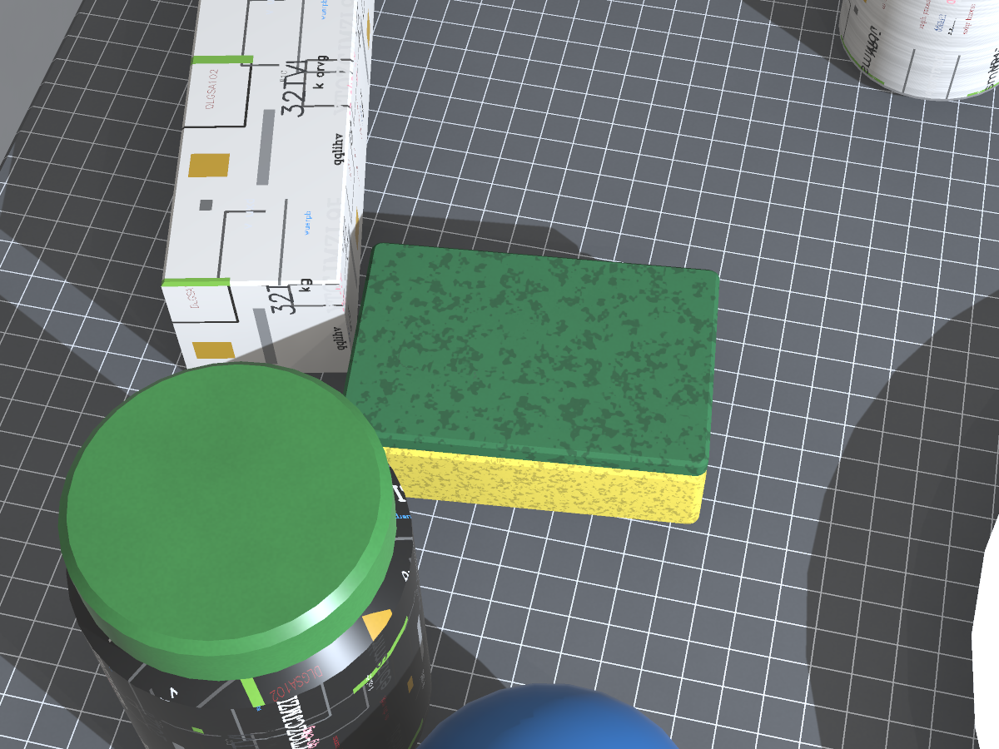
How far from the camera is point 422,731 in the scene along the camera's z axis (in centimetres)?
38.1

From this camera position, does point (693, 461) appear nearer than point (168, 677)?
No

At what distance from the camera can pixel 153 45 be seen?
19.83 inches

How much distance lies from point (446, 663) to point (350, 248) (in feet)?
0.358

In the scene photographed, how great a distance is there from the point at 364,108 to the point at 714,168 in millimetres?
99

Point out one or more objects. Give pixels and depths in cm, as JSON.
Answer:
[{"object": "sponge", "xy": [539, 379], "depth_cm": 40.2}]

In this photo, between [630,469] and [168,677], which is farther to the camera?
[630,469]

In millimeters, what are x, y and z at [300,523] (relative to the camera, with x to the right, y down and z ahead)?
(-36, 27, 308)

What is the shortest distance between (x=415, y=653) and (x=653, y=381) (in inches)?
3.64

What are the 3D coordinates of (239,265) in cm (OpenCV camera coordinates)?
(-6.2, -2.6, 40.9)

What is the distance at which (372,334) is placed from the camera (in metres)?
0.409

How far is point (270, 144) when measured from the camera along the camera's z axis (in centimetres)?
43.0

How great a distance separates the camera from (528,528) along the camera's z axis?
415 millimetres

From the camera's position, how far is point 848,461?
1.389ft

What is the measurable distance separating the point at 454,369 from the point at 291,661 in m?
0.115

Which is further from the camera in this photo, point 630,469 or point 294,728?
point 630,469

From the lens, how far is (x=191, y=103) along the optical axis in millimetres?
438

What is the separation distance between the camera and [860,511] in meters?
0.416
